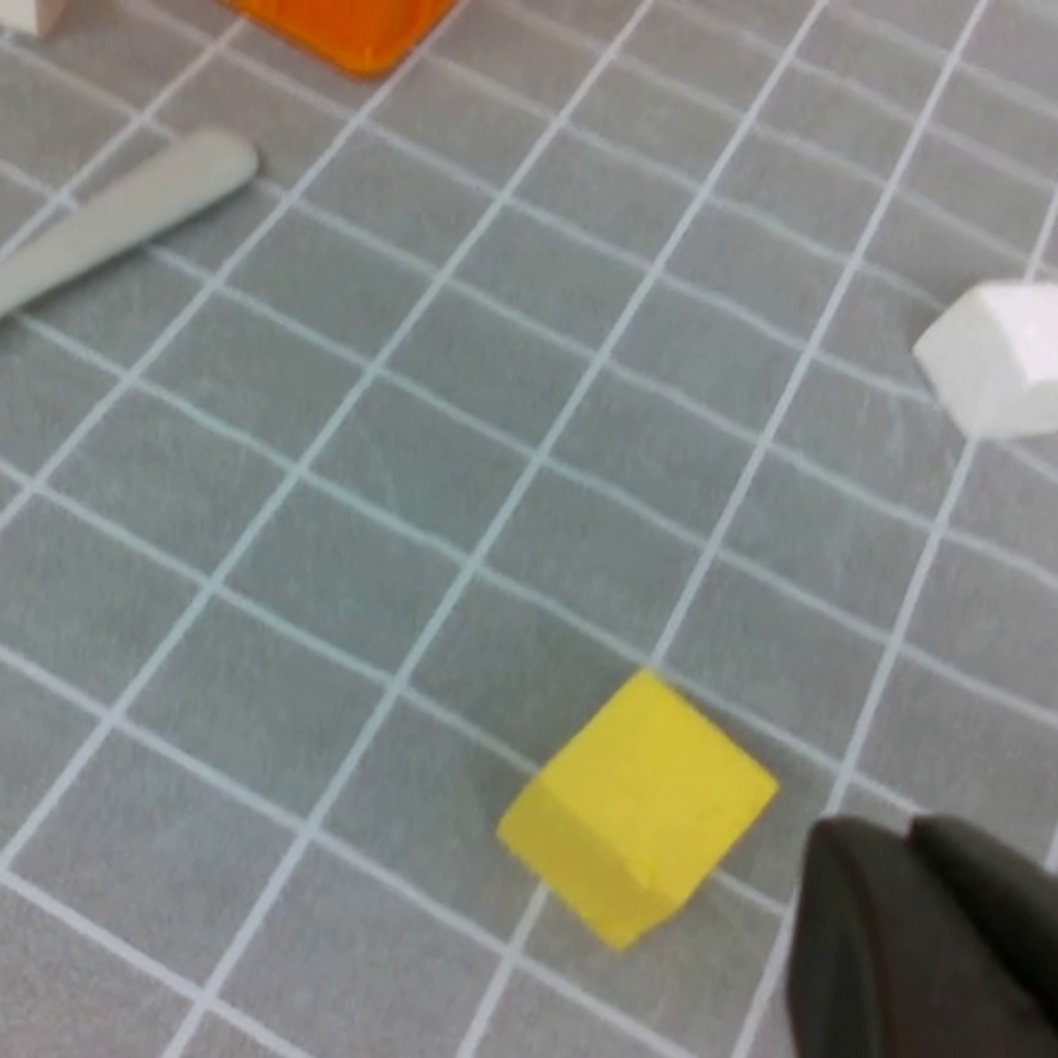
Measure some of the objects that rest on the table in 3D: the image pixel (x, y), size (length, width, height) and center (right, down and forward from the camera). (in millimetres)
1. yellow cube: [624, 823], [34, 33, 34], [18, 56, 261] mm

